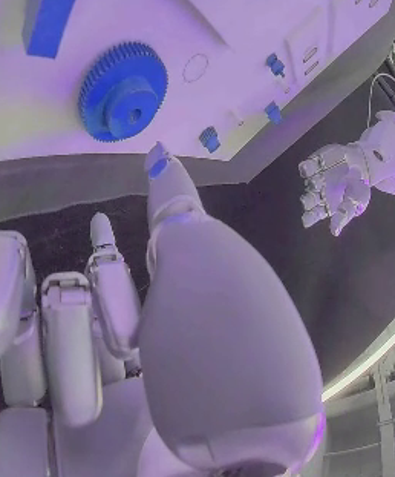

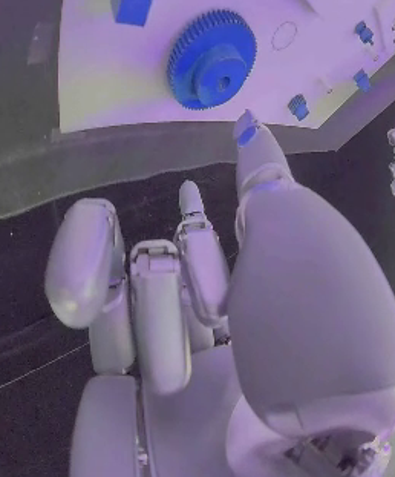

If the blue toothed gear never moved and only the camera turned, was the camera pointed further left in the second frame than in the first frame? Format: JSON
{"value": "yes"}

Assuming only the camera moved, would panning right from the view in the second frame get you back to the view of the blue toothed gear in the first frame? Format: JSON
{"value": "yes"}

